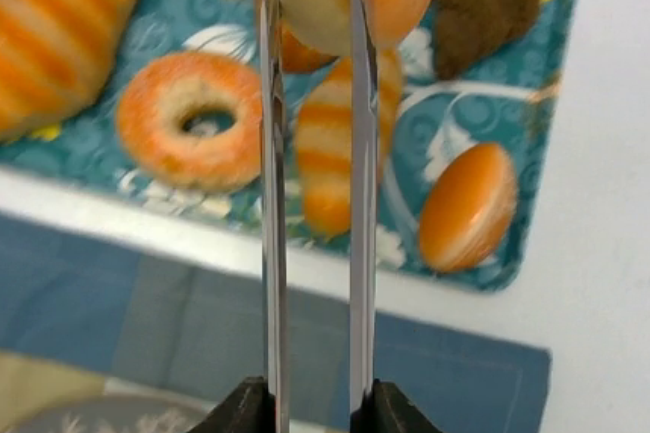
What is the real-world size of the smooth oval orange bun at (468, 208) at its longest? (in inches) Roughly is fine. 3 inches
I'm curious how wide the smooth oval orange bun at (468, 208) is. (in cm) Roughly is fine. 5 centimeters
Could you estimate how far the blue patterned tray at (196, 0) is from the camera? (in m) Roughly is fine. 0.39 meters
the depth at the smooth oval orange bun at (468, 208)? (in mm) 345 millimeters
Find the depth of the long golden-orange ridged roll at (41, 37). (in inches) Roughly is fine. 13 inches
